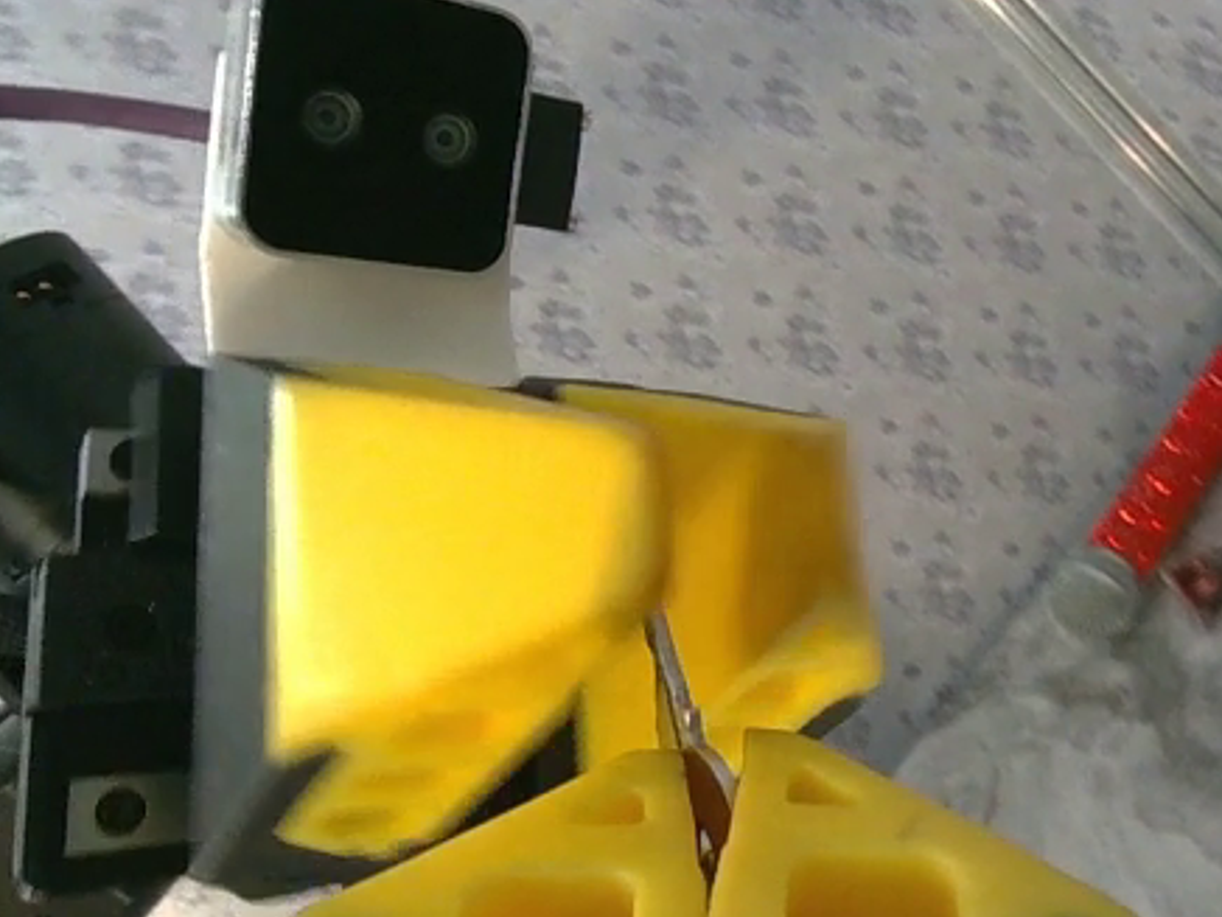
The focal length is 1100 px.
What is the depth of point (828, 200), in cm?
79.6
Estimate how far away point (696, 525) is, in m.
0.121
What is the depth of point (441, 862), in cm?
7.2
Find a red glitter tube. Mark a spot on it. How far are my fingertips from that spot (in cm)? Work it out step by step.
Where the fingertips would meet: pixel (705, 806), depth ≈ 9.3 cm
Red glitter tube: pixel (1097, 587), depth ≈ 61.7 cm
Ahead = object depth - fingertip depth = 61.7 - 9.3 = 52.4 cm
Right of the fingertips ≈ 22.7 cm
Down from the fingertips ≈ 7.5 cm
Straight-line distance = √(ahead² + right² + down²) = √(52.4² + 22.7² + 7.5²) = 57.6 cm
